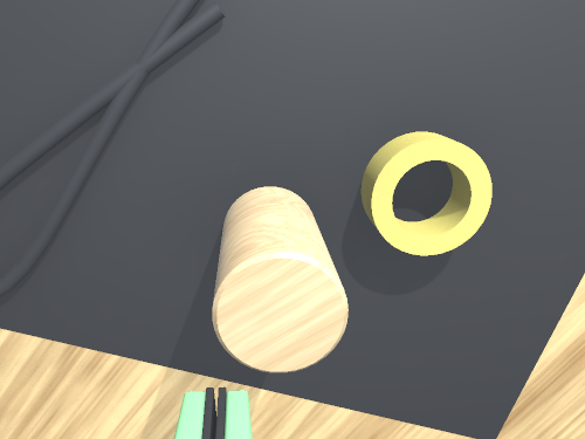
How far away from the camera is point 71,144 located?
20.3 cm

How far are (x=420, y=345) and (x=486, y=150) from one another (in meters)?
0.10

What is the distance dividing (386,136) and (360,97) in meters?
0.02

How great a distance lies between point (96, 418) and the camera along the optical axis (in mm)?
246

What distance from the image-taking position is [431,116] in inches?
8.38

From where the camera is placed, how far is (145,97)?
0.20 metres

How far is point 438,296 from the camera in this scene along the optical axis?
240 millimetres

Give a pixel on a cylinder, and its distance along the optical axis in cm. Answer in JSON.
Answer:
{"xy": [276, 285], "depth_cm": 14.6}

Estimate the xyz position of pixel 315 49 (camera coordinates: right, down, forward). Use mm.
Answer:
(9, -68, 200)

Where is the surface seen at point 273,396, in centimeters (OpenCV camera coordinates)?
(-1.0, 8.9, 25.1)

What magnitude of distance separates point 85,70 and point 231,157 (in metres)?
0.07

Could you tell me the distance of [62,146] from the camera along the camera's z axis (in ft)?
0.67

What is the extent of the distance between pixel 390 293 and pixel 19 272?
0.550 ft

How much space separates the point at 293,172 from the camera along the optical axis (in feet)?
0.71

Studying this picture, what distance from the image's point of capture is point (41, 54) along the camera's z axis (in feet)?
0.63
